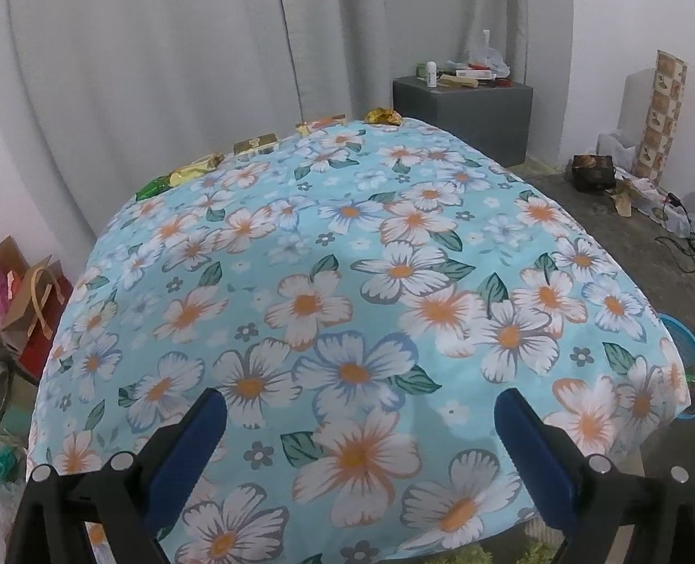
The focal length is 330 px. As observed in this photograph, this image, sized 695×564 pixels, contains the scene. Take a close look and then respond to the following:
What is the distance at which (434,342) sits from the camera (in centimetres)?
20.5

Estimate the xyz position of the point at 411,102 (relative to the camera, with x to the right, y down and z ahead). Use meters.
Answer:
(0.243, -0.708, 1.156)

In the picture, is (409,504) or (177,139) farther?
(177,139)

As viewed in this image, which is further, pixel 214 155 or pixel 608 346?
pixel 214 155

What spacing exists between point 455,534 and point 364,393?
3.79 inches

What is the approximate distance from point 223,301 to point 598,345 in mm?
289

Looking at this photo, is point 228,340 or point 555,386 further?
point 228,340

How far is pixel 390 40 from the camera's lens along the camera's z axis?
107.2cm

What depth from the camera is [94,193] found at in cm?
95.1

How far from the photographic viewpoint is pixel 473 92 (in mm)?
1035

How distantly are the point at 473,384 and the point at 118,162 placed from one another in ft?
4.154

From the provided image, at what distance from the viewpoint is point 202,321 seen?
24.9 centimetres

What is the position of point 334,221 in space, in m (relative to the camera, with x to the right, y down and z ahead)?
(-0.013, -0.059, 0.322)

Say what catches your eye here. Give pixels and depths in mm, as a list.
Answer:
- blue floral cloth [357,284]: 253 mm
- gold box [255,144]: 507 mm
- crumpled gold wrapper [384,115]: 526 mm
- orange packet [322,124]: 554 mm

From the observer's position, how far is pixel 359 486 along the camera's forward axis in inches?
5.72

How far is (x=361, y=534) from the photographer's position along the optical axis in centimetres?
12.6

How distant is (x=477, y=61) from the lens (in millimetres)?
1178

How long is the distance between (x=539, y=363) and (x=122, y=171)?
1298mm
